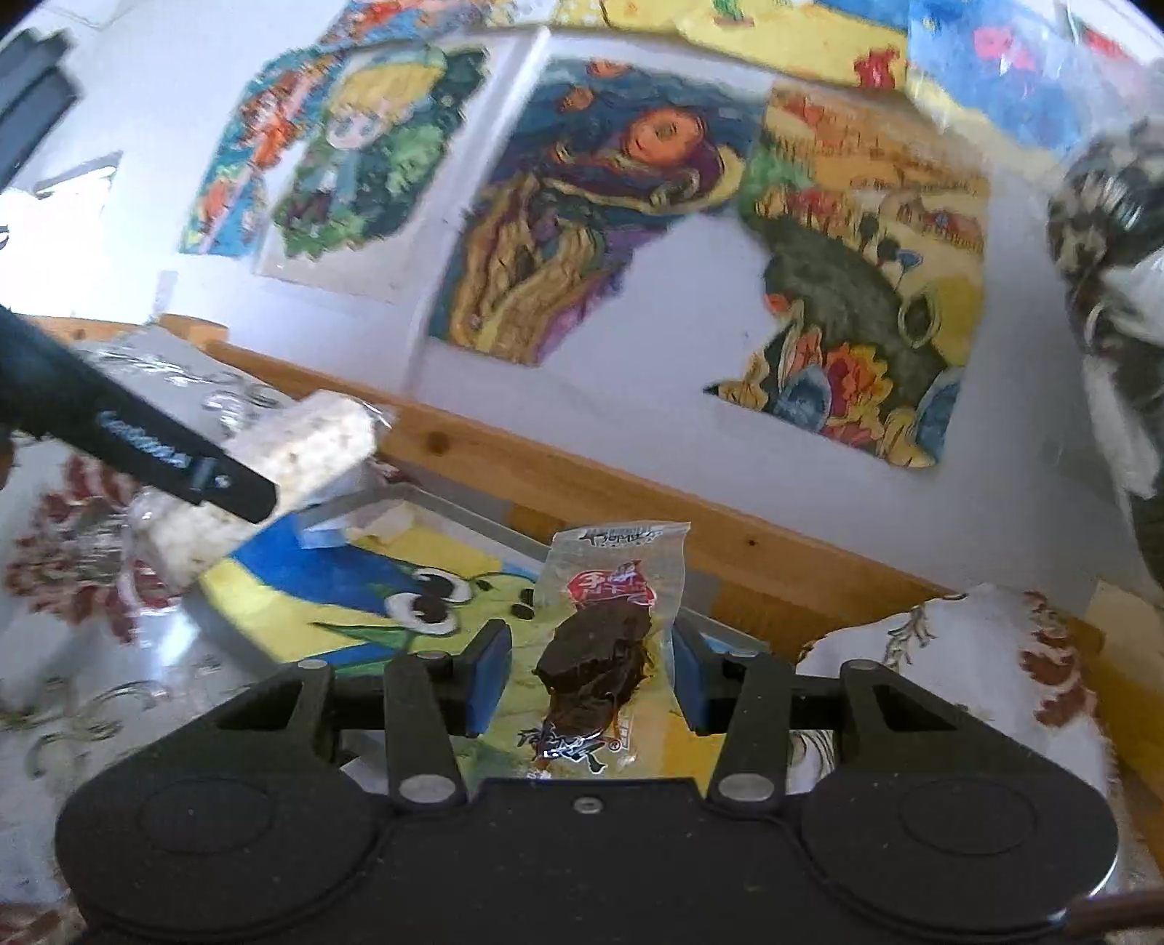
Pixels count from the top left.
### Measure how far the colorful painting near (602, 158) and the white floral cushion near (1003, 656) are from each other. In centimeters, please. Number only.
55.1

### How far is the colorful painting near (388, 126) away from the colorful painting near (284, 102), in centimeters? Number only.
25.3

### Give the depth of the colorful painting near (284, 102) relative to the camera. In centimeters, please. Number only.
55.6

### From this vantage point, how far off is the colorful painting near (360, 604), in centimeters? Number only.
35.2

